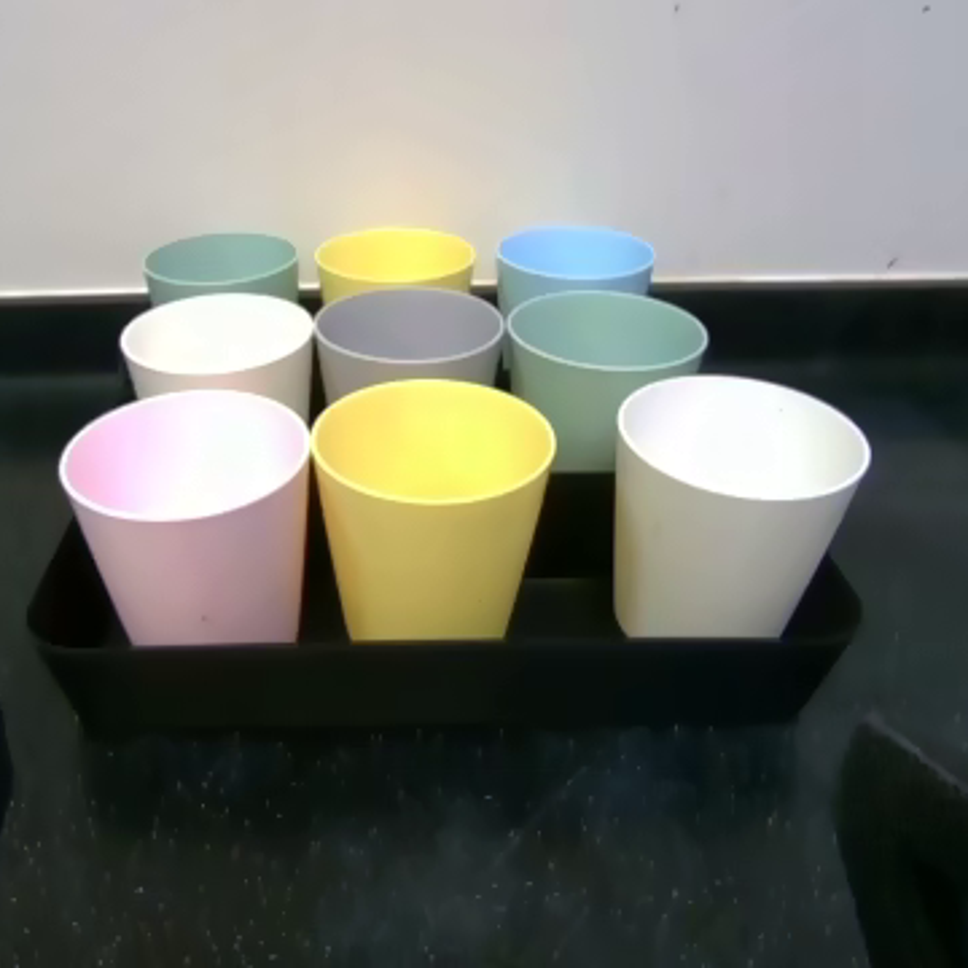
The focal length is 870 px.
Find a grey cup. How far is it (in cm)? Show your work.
Position in the image: (407, 340)
Endpoints: (319, 350), (504, 331)
Span in the image = sqrt((504 - 319)^2 + (350 - 331)^2) = 186 px
True span ≈ 7.4 cm
Distance = focal length * true span / span in the image = 870 * 7.4 / 186 = 34.6 cm
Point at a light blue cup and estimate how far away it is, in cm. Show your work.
Position in the image: (574, 262)
Endpoints: (497, 273), (652, 252)
Span in the image = sqrt((652 - 497)^2 + (273 - 252)^2) = 156 px
True span ≈ 7.5 cm
Distance = focal length * true span / span in the image = 870 * 7.5 / 156 = 41.8 cm
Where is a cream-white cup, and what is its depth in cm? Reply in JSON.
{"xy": [738, 506], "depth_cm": 24.4}
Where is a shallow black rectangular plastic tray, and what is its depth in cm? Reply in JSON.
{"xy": [450, 681], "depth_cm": 27.8}
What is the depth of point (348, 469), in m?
0.296
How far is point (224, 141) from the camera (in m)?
0.445
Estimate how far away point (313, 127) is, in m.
0.441
